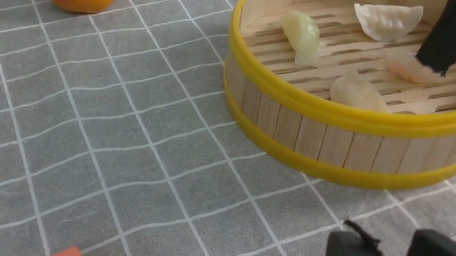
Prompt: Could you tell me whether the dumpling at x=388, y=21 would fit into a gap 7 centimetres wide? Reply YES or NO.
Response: YES

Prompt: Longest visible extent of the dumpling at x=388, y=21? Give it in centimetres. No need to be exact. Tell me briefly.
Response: The overall length of the dumpling at x=388, y=21 works out to 5 centimetres.

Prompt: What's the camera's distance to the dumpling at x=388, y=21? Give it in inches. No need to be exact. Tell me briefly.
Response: The dumpling at x=388, y=21 has a depth from the camera of 19 inches.

